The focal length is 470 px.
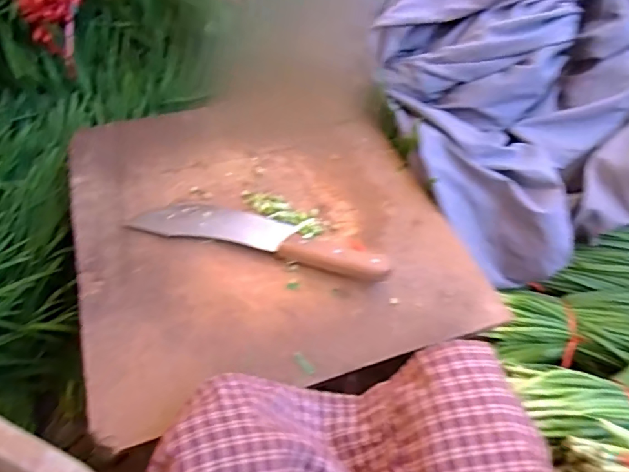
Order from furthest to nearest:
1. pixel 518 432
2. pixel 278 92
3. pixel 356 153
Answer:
pixel 278 92, pixel 356 153, pixel 518 432

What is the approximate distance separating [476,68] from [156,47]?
487 mm

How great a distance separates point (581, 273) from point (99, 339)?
1.971 feet

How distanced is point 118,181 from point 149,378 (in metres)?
0.26

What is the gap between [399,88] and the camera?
2.069 ft

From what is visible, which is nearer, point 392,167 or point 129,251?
point 129,251

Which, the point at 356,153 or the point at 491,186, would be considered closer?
the point at 491,186

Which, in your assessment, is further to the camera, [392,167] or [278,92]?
[278,92]

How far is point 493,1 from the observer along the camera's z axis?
0.61m

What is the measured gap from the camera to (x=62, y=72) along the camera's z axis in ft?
2.36

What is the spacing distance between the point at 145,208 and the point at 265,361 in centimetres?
23.8

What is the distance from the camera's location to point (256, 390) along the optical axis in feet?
1.27

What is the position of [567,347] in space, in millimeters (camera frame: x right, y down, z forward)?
(309, 135, 584)

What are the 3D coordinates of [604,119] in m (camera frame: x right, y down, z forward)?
(0.379, -0.153, 0.619)

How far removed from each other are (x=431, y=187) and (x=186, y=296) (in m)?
0.32

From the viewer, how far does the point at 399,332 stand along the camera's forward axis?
481 millimetres

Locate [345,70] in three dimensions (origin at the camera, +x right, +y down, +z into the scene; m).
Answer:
(0.047, -0.249, 0.696)

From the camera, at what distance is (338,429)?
0.41 meters

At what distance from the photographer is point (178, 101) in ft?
2.31

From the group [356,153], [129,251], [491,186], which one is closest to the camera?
[129,251]

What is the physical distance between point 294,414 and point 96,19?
2.277 feet

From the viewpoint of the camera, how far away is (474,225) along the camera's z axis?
0.59 meters

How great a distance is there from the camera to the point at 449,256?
0.55m
